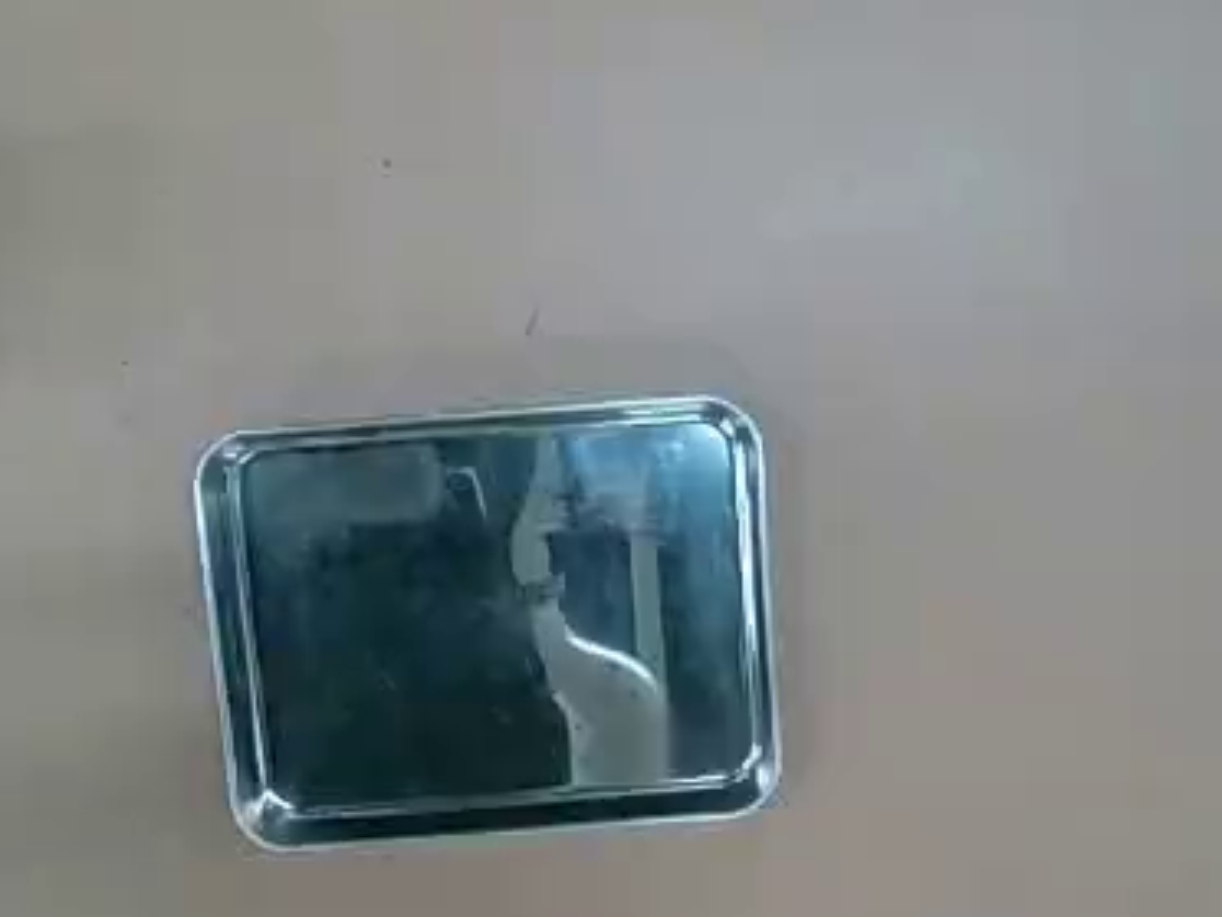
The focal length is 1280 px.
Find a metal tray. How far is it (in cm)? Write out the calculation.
Position in the image: (491, 616)
Endpoints: (211, 642), (771, 603)
Apparent size = sqrt((771 - 211)**2 + (642 - 603)**2) = 561 px
Actual size ~ 27.0 cm
Depth = focal length * actual size / apparent size = 1280 * 27.0 / 561 = 61.6 cm
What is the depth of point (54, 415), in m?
0.60
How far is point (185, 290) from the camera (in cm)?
59.7
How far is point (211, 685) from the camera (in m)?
0.62
